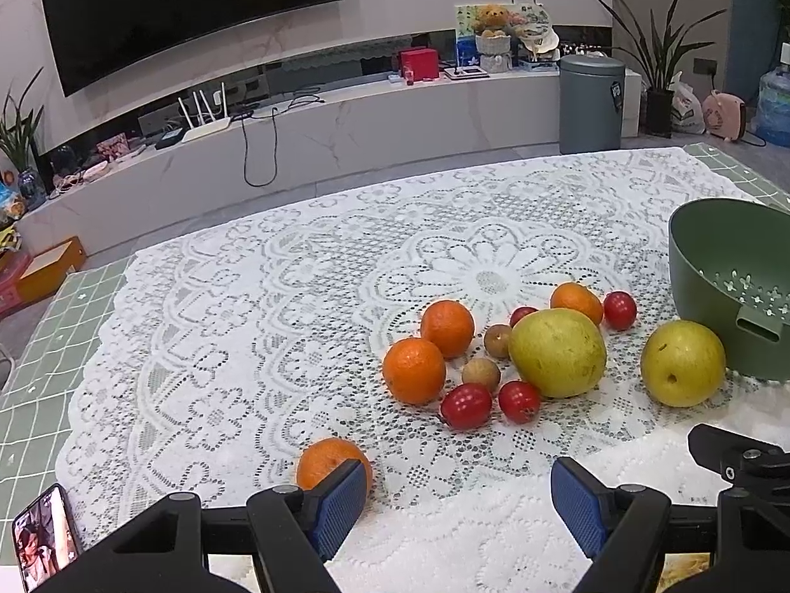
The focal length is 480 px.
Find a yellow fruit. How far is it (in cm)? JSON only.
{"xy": [556, 347], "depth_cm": 30.7}
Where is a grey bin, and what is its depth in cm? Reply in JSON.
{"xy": [591, 83], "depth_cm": 147.3}
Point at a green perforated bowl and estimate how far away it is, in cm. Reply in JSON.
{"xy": [782, 295], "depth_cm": 39.9}
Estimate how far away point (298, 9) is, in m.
1.420
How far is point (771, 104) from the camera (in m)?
1.829
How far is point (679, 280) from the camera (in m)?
0.340
